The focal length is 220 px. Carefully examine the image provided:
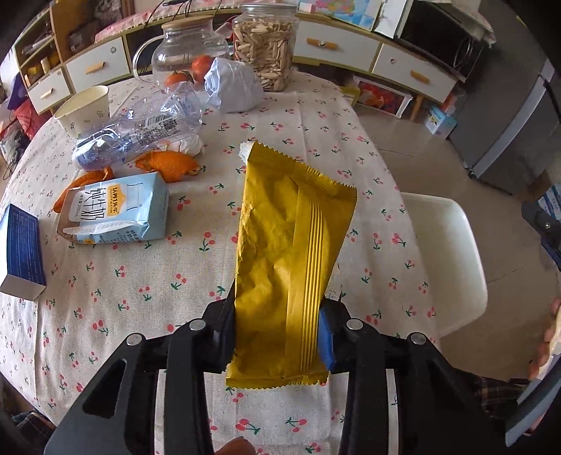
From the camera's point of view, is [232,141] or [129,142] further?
[232,141]

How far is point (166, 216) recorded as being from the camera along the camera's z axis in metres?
0.178

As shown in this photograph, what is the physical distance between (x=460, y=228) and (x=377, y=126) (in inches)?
27.61

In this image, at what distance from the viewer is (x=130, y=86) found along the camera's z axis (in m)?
0.279

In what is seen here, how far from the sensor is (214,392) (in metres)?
0.119

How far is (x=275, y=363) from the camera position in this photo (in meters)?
0.090

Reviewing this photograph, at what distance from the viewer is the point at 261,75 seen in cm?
26.3

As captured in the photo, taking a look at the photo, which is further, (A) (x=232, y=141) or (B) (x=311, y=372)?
(A) (x=232, y=141)

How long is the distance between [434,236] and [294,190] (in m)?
0.424

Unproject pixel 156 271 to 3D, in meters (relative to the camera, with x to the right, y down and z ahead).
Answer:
(-0.098, 0.033, 0.156)

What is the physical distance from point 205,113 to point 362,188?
0.724 feet

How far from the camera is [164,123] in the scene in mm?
143

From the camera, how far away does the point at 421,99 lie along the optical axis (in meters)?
0.768

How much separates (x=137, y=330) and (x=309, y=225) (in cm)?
15.2

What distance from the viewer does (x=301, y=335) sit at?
3.59 inches

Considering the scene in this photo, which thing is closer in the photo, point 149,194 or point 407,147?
point 149,194

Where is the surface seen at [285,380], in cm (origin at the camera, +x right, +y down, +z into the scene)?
(0.5, 7.4, 8.9)

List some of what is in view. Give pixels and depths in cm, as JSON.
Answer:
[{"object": "seed jar", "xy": [265, 49], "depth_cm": 22.8}, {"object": "milk carton", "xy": [116, 212], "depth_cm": 14.9}, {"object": "crushed plastic bottle", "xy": [140, 133], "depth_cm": 14.3}, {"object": "white bin", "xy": [452, 259], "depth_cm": 32.4}, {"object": "yellow wrapper", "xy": [291, 252], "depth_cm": 10.0}, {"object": "cherry-print tablecloth", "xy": [140, 280], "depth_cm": 15.0}]
